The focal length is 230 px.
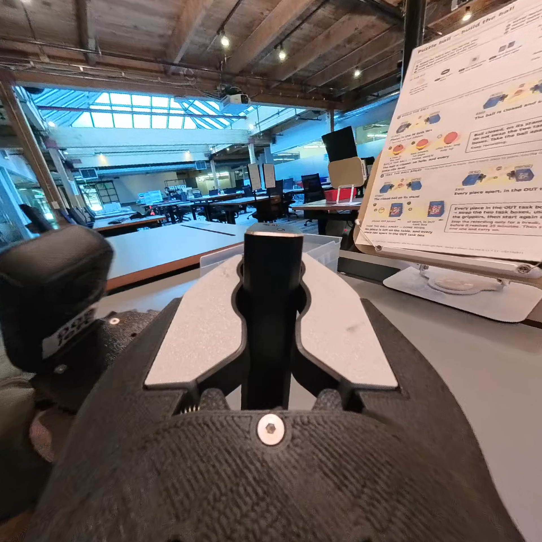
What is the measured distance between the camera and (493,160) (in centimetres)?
34.0

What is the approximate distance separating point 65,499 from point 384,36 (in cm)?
687.0

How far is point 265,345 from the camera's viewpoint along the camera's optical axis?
0.338 feet

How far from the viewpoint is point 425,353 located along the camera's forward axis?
0.317 m

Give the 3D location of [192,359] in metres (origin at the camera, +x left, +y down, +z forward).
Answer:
(0.024, 0.027, 0.069)

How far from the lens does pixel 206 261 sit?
558 millimetres

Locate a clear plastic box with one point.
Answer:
(322, 249)

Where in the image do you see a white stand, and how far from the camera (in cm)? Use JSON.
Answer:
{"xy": [471, 292], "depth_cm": 42.8}

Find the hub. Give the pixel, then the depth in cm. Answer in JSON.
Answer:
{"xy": [272, 308], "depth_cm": 9.8}

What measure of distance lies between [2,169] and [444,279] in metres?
7.369

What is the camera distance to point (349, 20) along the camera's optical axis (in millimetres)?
3885

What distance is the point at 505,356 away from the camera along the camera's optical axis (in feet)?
0.963

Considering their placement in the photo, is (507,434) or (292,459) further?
(507,434)

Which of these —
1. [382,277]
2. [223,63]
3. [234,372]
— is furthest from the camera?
[223,63]

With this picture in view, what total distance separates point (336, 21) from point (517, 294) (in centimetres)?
570.2

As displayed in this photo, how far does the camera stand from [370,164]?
4.151 meters

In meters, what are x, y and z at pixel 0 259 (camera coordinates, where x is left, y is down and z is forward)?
(0.108, -0.005, 0.091)

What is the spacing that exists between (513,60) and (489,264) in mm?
326

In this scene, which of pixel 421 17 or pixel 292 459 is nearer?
pixel 292 459

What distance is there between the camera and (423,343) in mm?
334
